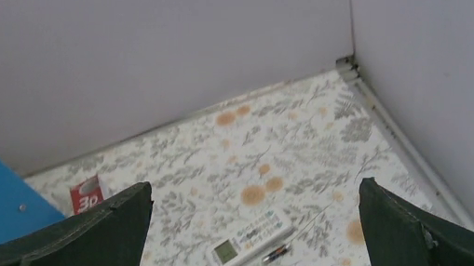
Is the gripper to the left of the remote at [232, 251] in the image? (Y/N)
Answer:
N
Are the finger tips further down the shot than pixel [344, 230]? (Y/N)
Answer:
N
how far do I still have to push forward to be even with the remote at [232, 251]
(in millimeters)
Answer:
133 mm
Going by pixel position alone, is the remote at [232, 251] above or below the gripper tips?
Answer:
below
